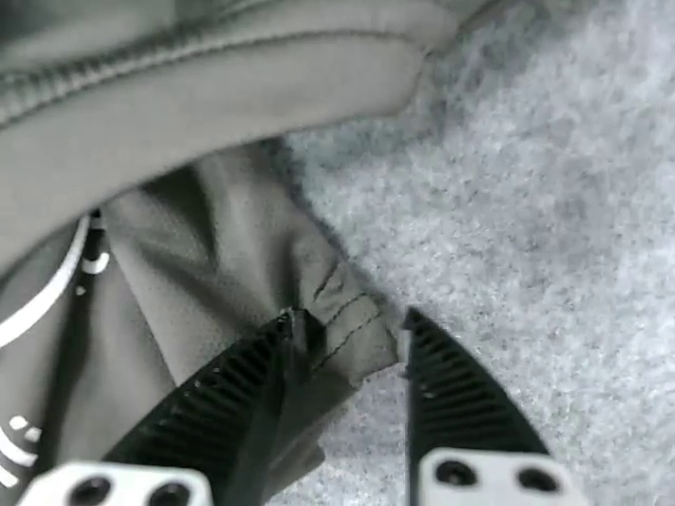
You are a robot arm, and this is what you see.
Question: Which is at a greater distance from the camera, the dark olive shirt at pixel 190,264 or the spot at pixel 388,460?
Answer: spot at pixel 388,460

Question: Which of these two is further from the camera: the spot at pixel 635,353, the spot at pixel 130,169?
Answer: spot at pixel 635,353

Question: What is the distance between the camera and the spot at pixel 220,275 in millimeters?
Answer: 116

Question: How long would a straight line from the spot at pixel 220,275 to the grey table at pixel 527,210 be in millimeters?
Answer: 80

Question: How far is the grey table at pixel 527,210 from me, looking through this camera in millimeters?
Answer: 124

